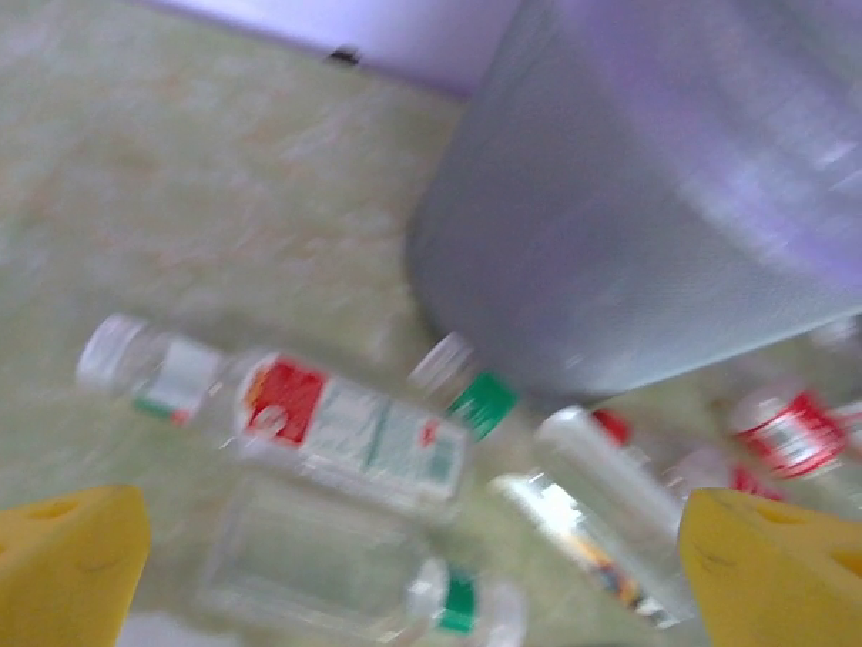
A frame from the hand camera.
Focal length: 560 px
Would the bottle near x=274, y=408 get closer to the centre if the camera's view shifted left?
Yes.

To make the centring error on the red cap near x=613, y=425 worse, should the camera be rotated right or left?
Left.

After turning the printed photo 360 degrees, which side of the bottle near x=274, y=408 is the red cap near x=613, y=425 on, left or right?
Right.

